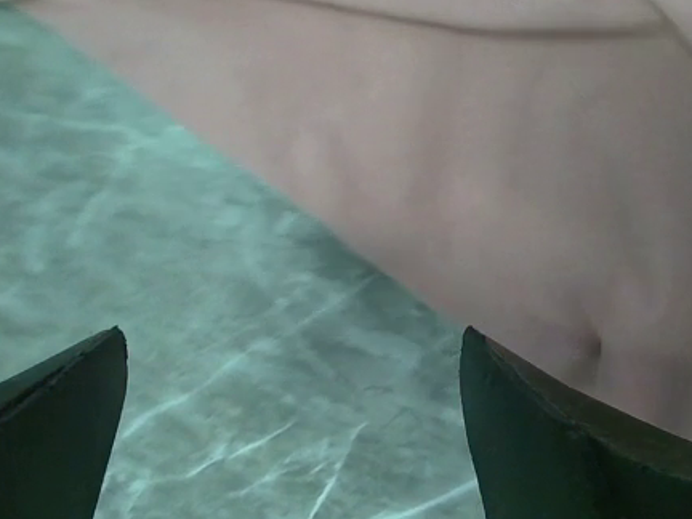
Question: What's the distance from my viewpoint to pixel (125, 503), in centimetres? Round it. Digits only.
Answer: 26

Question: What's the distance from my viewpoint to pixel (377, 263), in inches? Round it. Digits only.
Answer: 8

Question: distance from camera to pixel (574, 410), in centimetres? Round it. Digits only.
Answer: 10

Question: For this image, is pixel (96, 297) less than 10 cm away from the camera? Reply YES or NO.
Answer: NO

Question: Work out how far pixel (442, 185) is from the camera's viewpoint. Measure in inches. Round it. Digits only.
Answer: 7

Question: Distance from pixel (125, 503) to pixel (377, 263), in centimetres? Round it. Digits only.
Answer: 16

